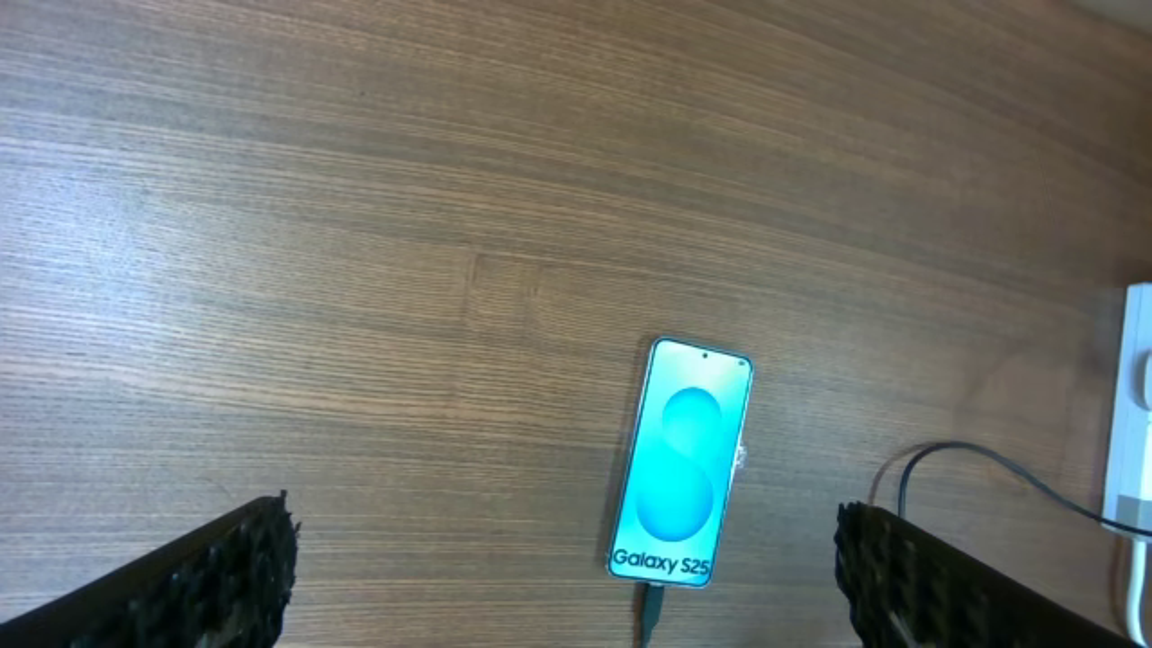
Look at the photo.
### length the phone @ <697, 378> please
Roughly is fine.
Approx. 15cm

